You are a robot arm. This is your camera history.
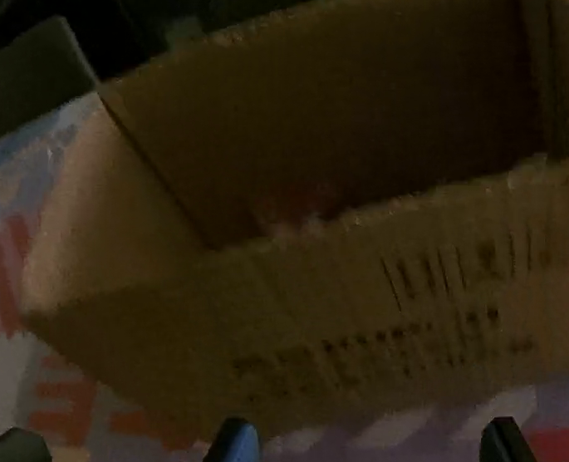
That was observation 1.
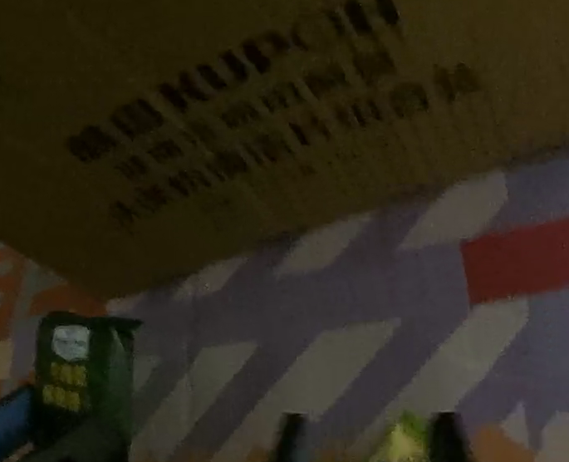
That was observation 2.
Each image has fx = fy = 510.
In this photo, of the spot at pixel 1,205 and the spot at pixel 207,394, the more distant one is the spot at pixel 207,394.
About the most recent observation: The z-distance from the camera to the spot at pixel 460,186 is 18.4cm.
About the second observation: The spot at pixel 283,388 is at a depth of 18.1cm.
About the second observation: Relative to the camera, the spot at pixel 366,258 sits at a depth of 19.0cm.
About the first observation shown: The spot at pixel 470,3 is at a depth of 22.1cm.
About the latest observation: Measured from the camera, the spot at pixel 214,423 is 18.9cm away.
